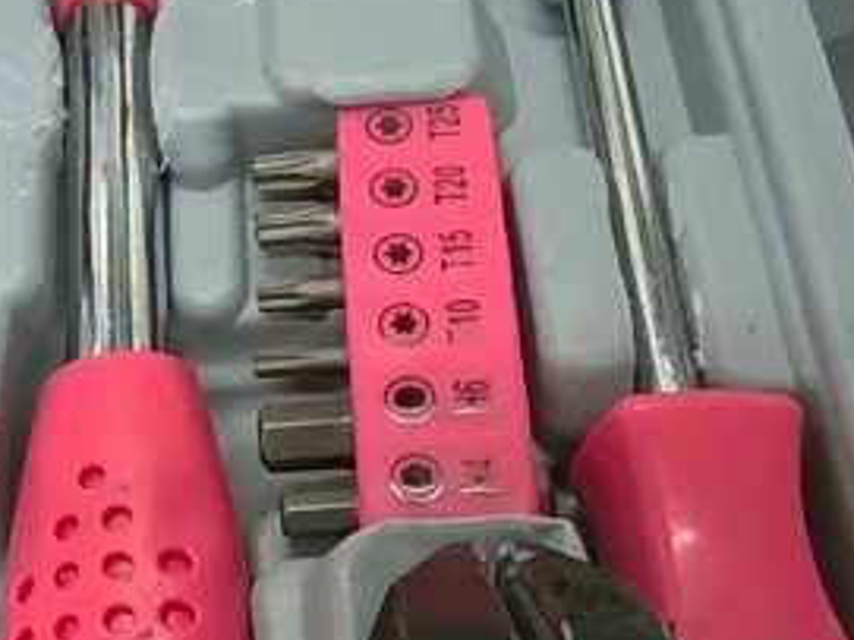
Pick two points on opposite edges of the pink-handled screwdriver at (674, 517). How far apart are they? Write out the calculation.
True span ≈ 1.8 cm
Edge pixels: (600, 544), (800, 474)
Span in the image = √((800 − 600)² + (544 − 474)²) = 212 px
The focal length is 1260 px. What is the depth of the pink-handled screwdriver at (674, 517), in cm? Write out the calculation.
Depth = focal length × true span / span in the image = 1260 × 1.8 / 212 = 10.7 cm
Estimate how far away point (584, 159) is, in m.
0.123
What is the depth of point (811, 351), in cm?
11.6
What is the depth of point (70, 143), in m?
0.127
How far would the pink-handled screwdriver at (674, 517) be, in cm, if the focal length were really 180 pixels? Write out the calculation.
Depth = focal length × true span / span in the image = 180 × 1.8 / 212 = 1.5 cm
